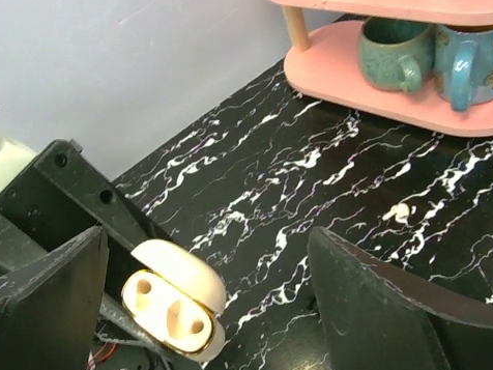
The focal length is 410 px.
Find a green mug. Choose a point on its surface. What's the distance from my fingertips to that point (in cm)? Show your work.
Where the fingertips would meet: pixel (204, 235), depth ~ 14.9 cm
Green mug: pixel (397, 48), depth ~ 52.3 cm
Ahead = object depth - fingertip depth = 52.3 - 14.9 = 37.4 cm
Right of the fingertips ~ 24.6 cm
Down from the fingertips ~ -19.4 cm
Straight-line distance = sqrt(ahead**2 + right**2 + down**2) = sqrt(37.4**2 + 24.6**2 + (-19.4)**2) = 48.8 cm
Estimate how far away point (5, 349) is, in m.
0.077
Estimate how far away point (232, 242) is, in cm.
57.8
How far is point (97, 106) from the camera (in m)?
0.714
